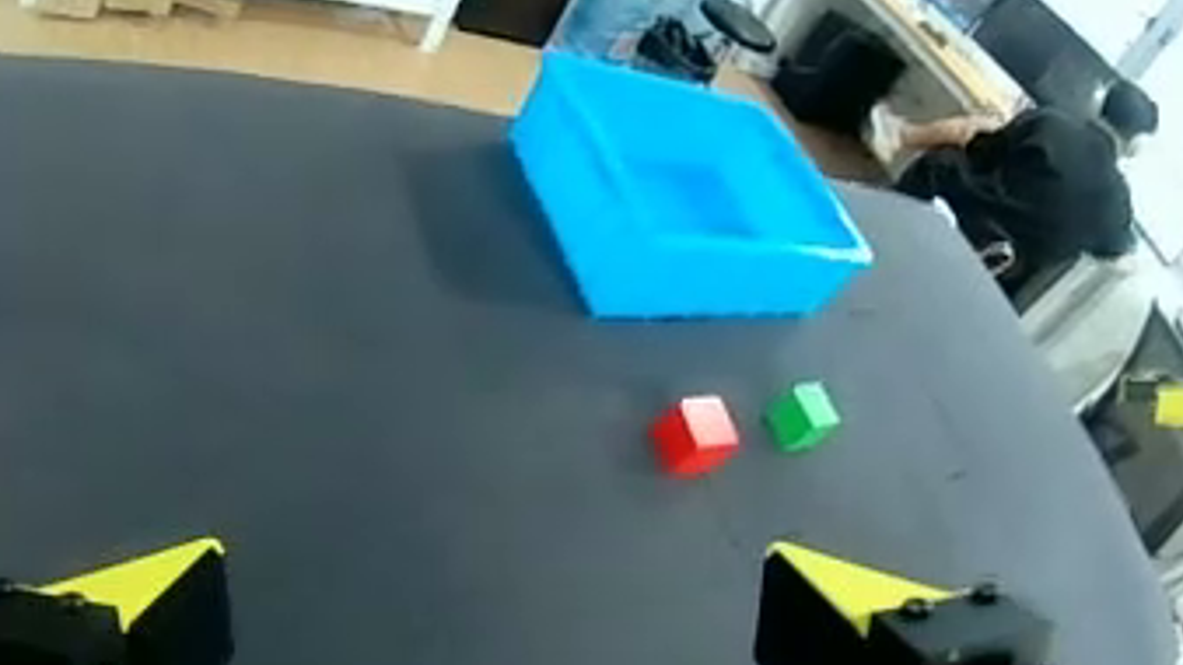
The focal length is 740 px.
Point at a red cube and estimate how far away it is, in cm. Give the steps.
Position in the image: (694, 435)
Edge pixels: (656, 451), (734, 420)
Size in pixels = sqrt((734 - 656)^2 + (451 - 420)^2) = 84 px
True size: about 4.4 cm
Depth = focal length * true size / size in pixels = 740 * 4.4 / 84 = 38.8 cm
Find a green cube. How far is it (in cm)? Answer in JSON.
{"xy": [803, 418], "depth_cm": 40.6}
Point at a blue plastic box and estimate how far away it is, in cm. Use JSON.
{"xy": [680, 197], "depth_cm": 54.4}
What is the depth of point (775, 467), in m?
0.402
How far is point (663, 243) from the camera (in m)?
0.376
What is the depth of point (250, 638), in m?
0.225
